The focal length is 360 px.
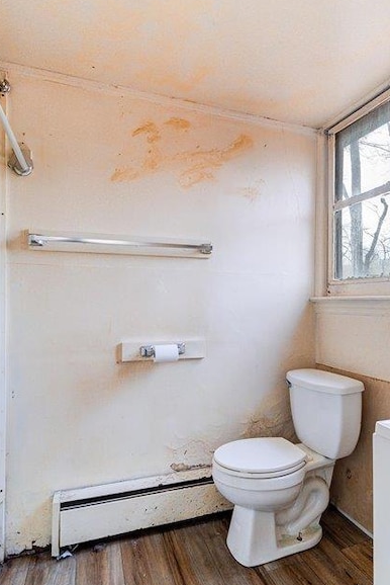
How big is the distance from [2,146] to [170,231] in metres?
0.73

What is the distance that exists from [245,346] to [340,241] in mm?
771

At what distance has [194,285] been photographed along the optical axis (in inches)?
69.9

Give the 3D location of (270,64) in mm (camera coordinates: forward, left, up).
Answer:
(1448, -314, 910)

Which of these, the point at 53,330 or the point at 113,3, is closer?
the point at 113,3

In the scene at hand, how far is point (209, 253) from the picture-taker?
1782 millimetres

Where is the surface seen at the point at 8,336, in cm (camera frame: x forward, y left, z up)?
(158, 74, -18)

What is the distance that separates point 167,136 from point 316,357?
53.9 inches

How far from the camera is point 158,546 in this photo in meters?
1.55

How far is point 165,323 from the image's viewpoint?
5.69 ft

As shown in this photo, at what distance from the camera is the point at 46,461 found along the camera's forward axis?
159 cm

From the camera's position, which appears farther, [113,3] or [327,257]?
[327,257]

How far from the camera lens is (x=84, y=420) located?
163cm

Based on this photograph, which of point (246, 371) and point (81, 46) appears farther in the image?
point (246, 371)

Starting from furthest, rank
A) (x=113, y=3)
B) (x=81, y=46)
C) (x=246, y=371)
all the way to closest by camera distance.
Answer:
1. (x=246, y=371)
2. (x=81, y=46)
3. (x=113, y=3)

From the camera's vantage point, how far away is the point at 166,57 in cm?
147

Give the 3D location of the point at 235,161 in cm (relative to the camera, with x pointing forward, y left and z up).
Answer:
(185, -22, 66)

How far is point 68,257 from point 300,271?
1.16 meters

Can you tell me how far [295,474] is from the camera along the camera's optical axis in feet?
4.45

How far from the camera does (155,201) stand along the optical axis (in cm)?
174

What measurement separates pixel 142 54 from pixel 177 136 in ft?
1.22

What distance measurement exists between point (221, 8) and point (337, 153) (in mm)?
1019

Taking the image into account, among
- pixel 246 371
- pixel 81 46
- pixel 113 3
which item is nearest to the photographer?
pixel 113 3
